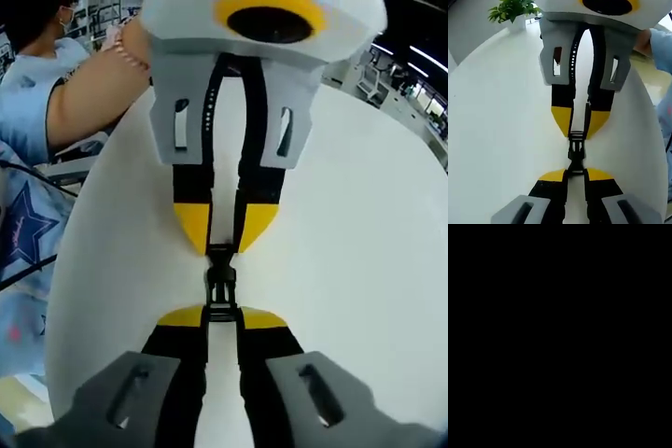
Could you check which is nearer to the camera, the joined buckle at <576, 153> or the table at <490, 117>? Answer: joined buckle
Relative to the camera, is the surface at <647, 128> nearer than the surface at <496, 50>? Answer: yes
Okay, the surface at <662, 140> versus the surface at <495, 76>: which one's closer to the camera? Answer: surface at <662, 140>
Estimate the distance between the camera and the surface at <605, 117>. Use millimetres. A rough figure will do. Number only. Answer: 107
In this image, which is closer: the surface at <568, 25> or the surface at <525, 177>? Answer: surface at <568, 25>
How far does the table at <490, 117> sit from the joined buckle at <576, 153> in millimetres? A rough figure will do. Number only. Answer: 172
